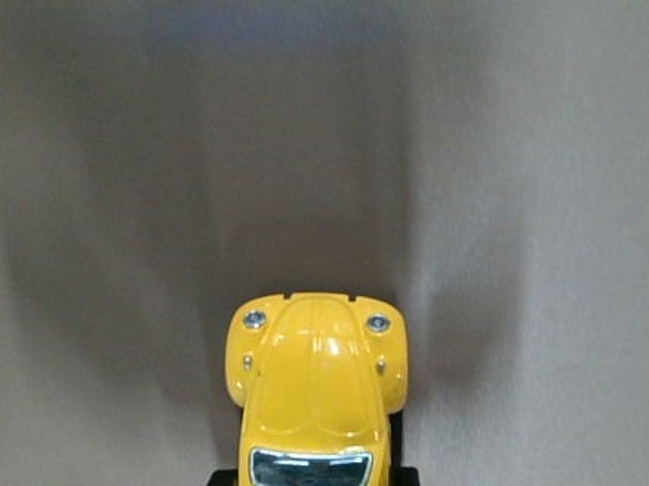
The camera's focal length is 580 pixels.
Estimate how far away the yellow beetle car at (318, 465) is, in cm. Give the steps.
Real span ≈ 3.3 cm
Edges: (239, 465), (388, 465)
Apparent span = 388 − 239 = 149 px
Distance = focal length × real span ÷ apparent span = 580 × 3.3 ÷ 149 = 12.8 cm
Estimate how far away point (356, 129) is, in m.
0.15
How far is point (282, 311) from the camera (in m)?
0.14
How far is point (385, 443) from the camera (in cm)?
13.0
